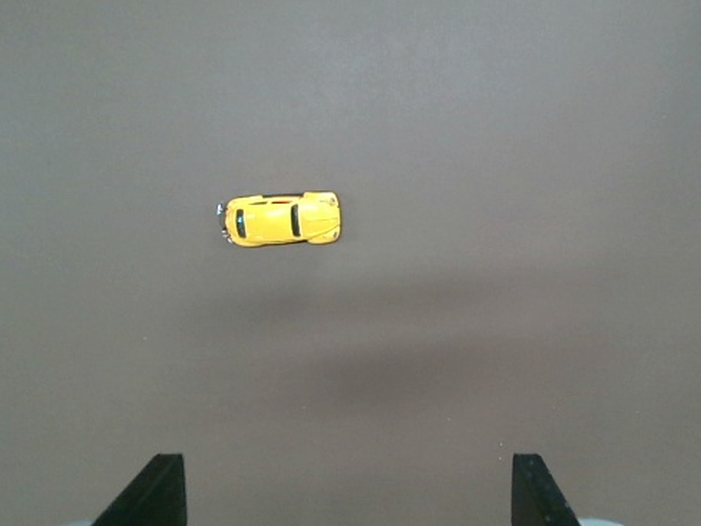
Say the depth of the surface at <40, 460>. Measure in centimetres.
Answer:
Approximately 59.5 centimetres.
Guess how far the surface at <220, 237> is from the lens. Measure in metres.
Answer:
Approximately 0.539 metres.
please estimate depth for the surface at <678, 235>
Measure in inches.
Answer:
Close to 20.1 inches.
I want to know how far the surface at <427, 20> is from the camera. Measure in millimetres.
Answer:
488 millimetres from the camera.
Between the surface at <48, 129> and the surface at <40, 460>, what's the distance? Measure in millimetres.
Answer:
It comes to 338 millimetres.
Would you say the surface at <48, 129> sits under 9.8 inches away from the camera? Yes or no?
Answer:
No
